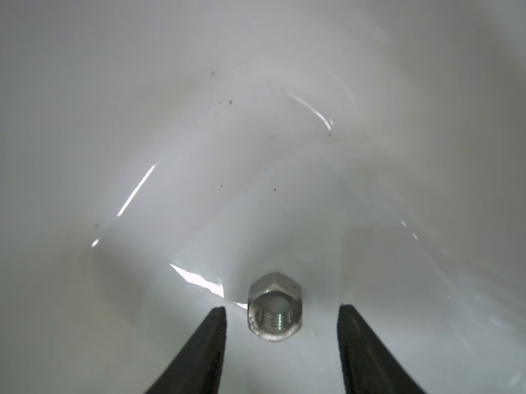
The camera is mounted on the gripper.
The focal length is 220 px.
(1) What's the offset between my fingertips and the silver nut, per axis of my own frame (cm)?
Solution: left: 0.3 centimetres, then up: 0.1 centimetres, then forward: 0.8 centimetres
